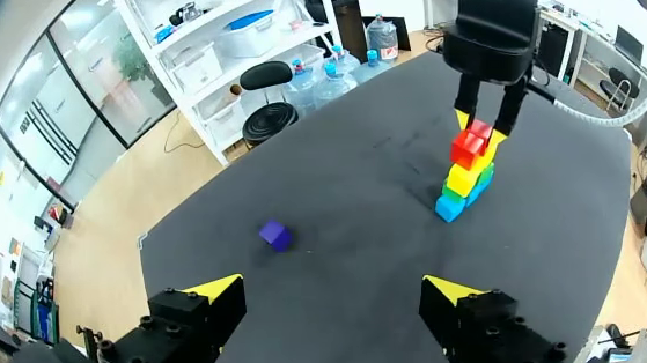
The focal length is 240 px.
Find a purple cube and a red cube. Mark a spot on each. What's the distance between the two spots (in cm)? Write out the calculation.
Purple cube: pixel (277, 234), depth ≈ 33.2 cm
Red cube: pixel (467, 147), depth ≈ 23.9 cm
Offset across the image ≈ 25.2 cm
Depth offset = 33.2 − 23.9 = 9.3 cm
Total distance = √(offset across the image² + depth offset²) = √(25.2² + 9.3²) = 26.9 cm
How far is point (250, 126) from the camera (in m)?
1.213
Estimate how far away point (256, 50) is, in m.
1.212
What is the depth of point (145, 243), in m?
0.409
